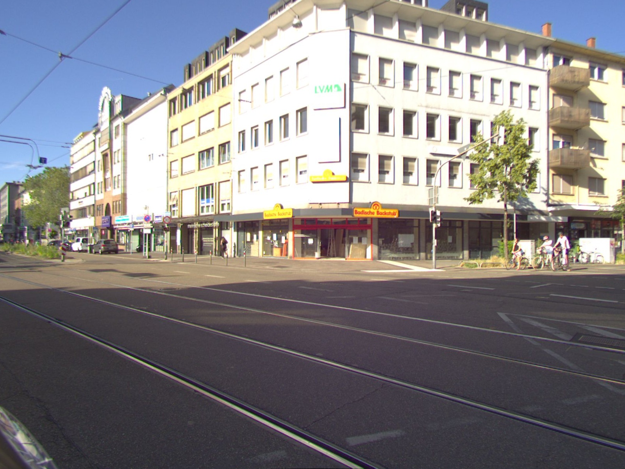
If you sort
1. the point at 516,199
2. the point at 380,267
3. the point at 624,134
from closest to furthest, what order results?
the point at 380,267 → the point at 516,199 → the point at 624,134

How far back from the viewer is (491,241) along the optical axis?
90.8 feet

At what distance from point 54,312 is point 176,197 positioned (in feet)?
110

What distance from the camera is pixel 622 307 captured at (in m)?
8.58

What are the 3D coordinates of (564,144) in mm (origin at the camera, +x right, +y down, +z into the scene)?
(19896, -6925, 30248)

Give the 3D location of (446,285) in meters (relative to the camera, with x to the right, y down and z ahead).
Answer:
(4.39, 1.63, 12.69)

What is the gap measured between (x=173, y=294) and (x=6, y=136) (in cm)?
1796

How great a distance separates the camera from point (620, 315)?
24.6 ft

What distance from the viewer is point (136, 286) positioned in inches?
502

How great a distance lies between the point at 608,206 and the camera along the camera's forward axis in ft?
104

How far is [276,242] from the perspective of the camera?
28.9m

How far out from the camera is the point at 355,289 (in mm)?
11843

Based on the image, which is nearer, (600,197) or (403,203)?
(403,203)

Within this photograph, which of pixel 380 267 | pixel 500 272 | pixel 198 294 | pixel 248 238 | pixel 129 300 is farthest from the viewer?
pixel 248 238

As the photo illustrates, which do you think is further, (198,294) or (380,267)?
(380,267)

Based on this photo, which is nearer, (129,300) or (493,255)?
(129,300)

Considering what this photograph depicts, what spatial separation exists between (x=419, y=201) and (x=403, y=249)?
3.29 m

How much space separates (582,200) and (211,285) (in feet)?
101

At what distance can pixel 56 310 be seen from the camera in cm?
839

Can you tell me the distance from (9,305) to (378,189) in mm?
19810

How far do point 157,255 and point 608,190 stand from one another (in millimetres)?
41202

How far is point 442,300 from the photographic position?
9351mm

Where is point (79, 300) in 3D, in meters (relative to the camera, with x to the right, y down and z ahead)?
(-5.63, 1.55, 9.56)
